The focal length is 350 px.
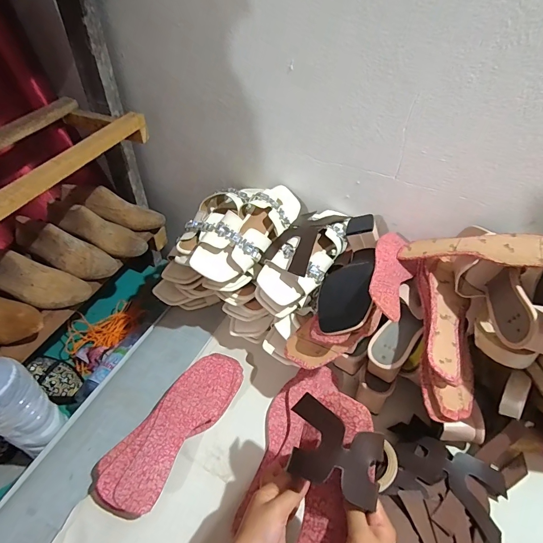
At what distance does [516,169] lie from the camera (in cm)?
52.1

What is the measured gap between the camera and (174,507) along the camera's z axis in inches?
19.40

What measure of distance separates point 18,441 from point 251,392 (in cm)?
37.8

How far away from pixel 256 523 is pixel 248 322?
34.5cm

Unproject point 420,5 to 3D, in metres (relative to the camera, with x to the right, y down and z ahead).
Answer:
(0.191, -0.341, 0.451)

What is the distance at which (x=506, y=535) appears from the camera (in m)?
0.482

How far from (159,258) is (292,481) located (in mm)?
754

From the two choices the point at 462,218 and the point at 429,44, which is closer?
the point at 429,44

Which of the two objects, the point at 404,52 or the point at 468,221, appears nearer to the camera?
the point at 404,52

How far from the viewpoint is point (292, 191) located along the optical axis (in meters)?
0.717

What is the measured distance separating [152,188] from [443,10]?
27.79 inches

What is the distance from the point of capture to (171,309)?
728 mm

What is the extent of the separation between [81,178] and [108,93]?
0.227 m

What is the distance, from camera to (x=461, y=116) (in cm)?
51.1

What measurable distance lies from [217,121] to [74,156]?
281 mm

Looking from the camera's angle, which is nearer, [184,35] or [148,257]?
[184,35]

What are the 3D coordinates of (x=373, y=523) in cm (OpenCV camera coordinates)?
(10.3, 25.3, 35.4)

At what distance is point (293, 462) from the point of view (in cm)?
38.9

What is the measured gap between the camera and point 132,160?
31.84 inches

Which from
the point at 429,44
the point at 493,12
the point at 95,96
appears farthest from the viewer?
the point at 95,96

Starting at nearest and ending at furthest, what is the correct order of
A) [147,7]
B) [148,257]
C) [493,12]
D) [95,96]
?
1. [493,12]
2. [147,7]
3. [95,96]
4. [148,257]

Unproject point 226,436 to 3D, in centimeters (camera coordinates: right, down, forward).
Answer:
(-7.2, 26.3, 56.3)

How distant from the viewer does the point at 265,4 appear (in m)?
0.528
